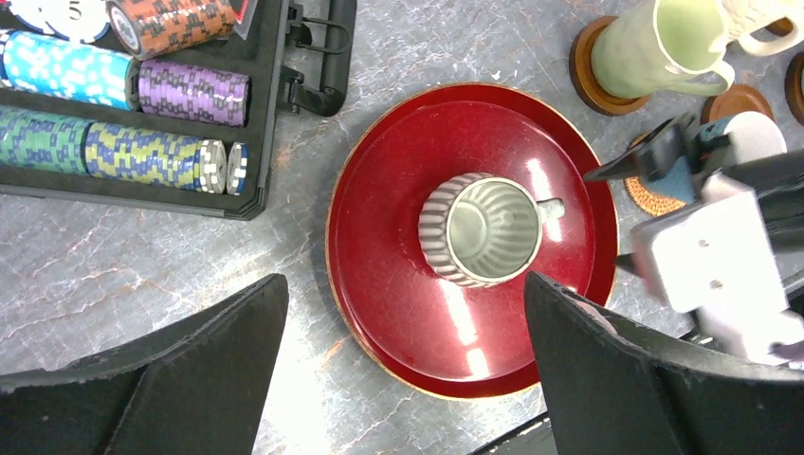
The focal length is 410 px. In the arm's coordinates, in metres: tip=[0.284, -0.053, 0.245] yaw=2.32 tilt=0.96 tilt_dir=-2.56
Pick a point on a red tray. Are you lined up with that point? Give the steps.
Red tray: pixel (442, 332)
Going straight down, the gripper lands at: (346, 263)
Error right in the picture ≈ 0.093 m
Error up in the picture ≈ -0.069 m
Picture right, in the arm's axes = (cos(yaw), sin(yaw)) = (cos(2.32), sin(2.32)) = (-0.681, 0.732)
Picture up, in the arm's axes = (-sin(yaw), cos(yaw)) = (-0.732, -0.681)
Move = error right × picture right + error up × picture up = 0.093 × (-0.681, 0.732) + (-0.069) × (-0.732, -0.681) = (-0.013, 0.115) m
Goal = tip + move = (0.284, -0.053) + (-0.013, 0.115) = (0.271, 0.062) m
Length of the move = √((-0.013)² + 0.115²) = 0.116 m
Lined up (within 0.02 m)? 0.116 ≥ 0.02, so no
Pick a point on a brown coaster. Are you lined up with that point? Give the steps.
Brown coaster: pixel (612, 106)
Going straight down, the gripper lands at: (346, 263)
Error right in the picture ≈ 0.288 m
Error up in the picture ≈ 0.168 m
Picture right, in the arm's axes = (cos(yaw), sin(yaw)) = (cos(2.32), sin(2.32)) = (-0.681, 0.732)
Picture up, in the arm's axes = (-sin(yaw), cos(yaw)) = (-0.732, -0.681)
Move = error right × picture right + error up × picture up = 0.288 × (-0.681, 0.732) + 0.168 × (-0.732, -0.681) = (-0.319, 0.096) m
Goal = tip + move = (0.284, -0.053) + (-0.319, 0.096) = (-0.035, 0.043) m
Length of the move = √((-0.319)² + 0.096²) = 0.333 m
Lined up (within 0.02 m)? 0.333 ≥ 0.02, so no
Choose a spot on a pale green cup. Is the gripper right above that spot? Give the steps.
Pale green cup: pixel (660, 46)
Going straight down, the gripper lands at: (346, 263)
Error right in the picture ≈ 0.266 m
Error up in the picture ≈ 0.190 m
Picture right, in the arm's axes = (cos(yaw), sin(yaw)) = (cos(2.32), sin(2.32)) = (-0.681, 0.732)
Picture up, in the arm's axes = (-sin(yaw), cos(yaw)) = (-0.732, -0.681)
Move = error right × picture right + error up × picture up = 0.266 × (-0.681, 0.732) + 0.190 × (-0.732, -0.681) = (-0.320, 0.065) m
Goal = tip + move = (0.284, -0.053) + (-0.320, 0.065) = (-0.036, 0.012) m
Length of the move = √((-0.320)² + 0.065²) = 0.327 m
Lined up (within 0.02 m)? 0.327 ≥ 0.02, so no
